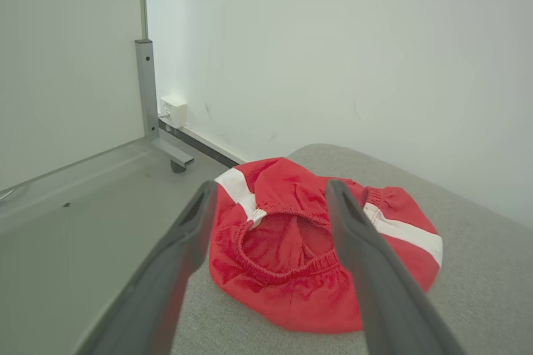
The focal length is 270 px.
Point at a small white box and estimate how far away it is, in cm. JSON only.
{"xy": [172, 106], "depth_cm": 96.2}
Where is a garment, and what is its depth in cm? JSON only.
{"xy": [277, 268], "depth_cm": 26.5}
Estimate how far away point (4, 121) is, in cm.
52.6
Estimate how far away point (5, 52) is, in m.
0.48
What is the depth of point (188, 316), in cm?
24.0
